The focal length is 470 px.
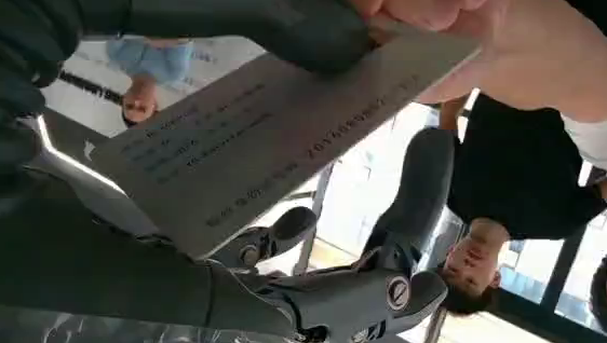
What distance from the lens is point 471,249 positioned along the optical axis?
1.345m

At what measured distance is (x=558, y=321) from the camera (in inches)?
117.62

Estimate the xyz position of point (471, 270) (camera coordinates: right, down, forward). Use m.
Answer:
(0.491, 0.289, 1.319)

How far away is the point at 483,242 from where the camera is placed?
4.437 feet

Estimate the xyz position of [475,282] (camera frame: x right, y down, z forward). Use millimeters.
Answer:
(502, 323, 1312)

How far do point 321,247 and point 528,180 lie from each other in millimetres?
3109

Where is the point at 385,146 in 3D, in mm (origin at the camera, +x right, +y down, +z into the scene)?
(694, -215, 3897)

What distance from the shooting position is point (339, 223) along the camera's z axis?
4181 millimetres

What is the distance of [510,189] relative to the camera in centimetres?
133.0

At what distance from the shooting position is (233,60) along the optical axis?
338.7cm

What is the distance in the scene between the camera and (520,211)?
1.334m

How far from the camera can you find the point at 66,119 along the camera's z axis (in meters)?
4.582

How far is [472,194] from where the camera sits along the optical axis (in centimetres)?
140.7
